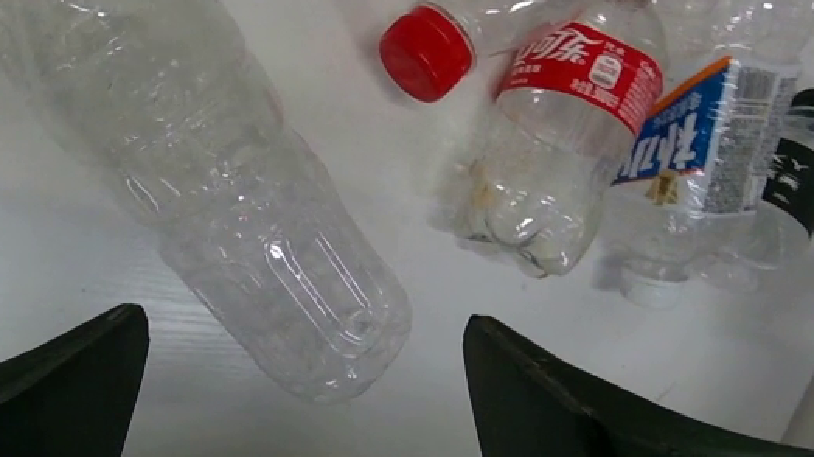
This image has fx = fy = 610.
Prompt: How far off is the red cap at (x=427, y=56) from whoever took this picture?
(A) 0.139 m
(B) 0.317 m
(C) 0.210 m
Response: (C) 0.210 m

Prompt: Any idea how far the red cap at (x=427, y=56) is from the white cap at (x=645, y=291)?
(A) 0.395 m
(B) 0.223 m
Response: (B) 0.223 m

Prompt: Width across the red cap at (x=427, y=56), please.
(A) 0.065 m
(B) 0.030 m
Response: (B) 0.030 m

